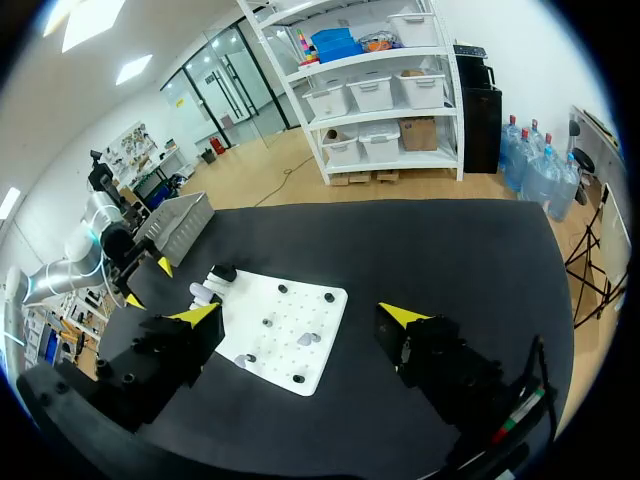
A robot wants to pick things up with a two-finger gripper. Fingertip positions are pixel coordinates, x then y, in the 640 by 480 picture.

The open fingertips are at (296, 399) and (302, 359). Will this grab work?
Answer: Yes

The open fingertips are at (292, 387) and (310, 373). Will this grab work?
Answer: Yes

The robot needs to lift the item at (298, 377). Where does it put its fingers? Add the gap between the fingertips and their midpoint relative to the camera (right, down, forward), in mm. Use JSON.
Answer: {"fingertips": [[299, 390], [301, 368]], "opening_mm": 32, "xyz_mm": [-9, 183, 219]}

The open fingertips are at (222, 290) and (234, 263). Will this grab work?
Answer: Yes

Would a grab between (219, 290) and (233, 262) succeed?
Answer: Yes

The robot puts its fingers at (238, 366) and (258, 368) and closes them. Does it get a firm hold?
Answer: Yes

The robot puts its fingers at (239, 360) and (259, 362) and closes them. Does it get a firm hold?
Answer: Yes

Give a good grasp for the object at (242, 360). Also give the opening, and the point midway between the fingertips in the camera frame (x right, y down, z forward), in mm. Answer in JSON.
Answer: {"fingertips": [[245, 377], [252, 345]], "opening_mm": 51, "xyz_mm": [-83, 182, 252]}

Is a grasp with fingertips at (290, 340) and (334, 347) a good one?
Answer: Yes

